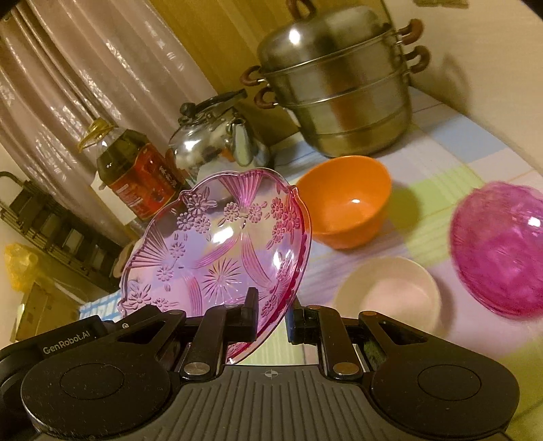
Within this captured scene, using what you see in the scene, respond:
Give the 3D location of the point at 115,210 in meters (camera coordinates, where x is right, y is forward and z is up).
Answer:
(-1.014, 1.442, 0.158)

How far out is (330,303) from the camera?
319mm

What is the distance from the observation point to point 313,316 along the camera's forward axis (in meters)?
0.091

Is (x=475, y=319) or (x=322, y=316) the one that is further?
(x=475, y=319)

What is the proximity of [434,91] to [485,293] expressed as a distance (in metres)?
0.541

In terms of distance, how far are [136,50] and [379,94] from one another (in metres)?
1.442

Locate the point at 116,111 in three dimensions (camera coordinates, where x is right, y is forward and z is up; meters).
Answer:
(-0.976, 1.259, 0.782)

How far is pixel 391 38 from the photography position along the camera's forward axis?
0.295 meters

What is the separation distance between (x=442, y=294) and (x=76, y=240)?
2.507 meters

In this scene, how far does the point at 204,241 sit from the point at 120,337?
15.3cm

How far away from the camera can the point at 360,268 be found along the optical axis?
0.274 metres

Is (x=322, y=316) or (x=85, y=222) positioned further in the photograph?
(x=85, y=222)

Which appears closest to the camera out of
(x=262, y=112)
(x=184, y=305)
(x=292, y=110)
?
(x=184, y=305)

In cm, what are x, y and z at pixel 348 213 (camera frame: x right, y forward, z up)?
(12.3, 38.3, 3.2)

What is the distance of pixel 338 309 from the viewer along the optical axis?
264mm

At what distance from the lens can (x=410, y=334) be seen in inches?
2.74

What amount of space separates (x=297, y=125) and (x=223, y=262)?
38.2 cm

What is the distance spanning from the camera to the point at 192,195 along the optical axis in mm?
222

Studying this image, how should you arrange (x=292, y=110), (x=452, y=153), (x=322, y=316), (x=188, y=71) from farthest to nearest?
(x=188, y=71) → (x=292, y=110) → (x=452, y=153) → (x=322, y=316)

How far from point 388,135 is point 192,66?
48.80 inches

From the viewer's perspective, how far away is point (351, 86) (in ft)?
1.144

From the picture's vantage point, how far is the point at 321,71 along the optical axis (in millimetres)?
342

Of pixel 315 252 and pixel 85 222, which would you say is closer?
pixel 315 252
